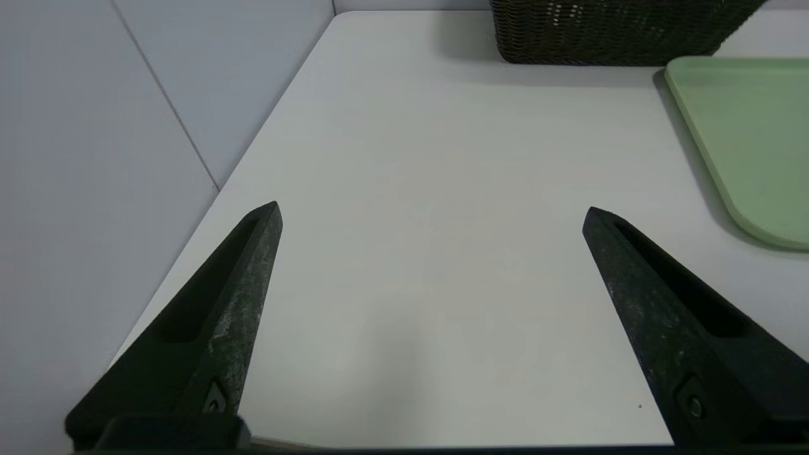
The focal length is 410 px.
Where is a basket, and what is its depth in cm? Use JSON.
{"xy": [560, 32], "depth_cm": 43.7}
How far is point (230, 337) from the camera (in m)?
0.083
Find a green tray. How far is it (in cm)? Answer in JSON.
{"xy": [740, 95], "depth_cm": 40.2}
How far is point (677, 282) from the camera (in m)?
0.090
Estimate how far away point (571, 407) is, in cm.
22.6
